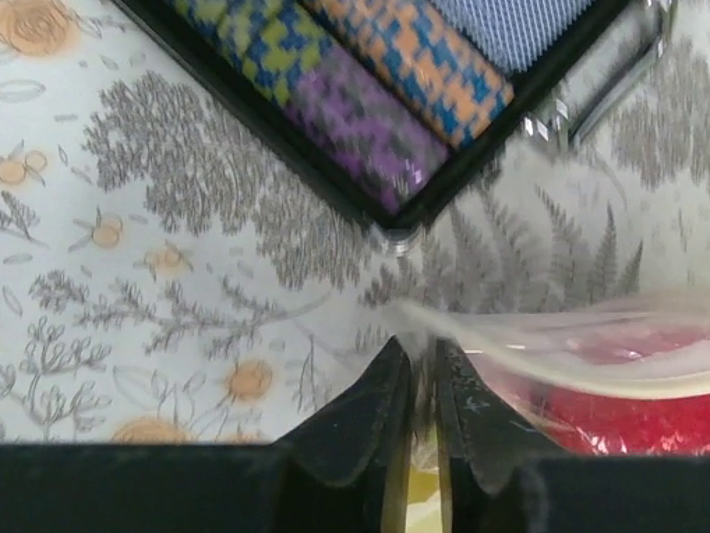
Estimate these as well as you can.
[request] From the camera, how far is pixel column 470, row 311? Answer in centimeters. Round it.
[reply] 30 centimeters
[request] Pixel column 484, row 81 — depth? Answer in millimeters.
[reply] 260 millimeters
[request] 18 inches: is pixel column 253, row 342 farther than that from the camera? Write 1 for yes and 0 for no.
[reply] 0
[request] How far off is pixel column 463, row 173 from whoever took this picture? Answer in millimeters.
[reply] 264 millimeters
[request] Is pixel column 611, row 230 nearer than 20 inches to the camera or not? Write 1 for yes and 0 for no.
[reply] 1
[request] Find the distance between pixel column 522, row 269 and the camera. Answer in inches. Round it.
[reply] 12 inches
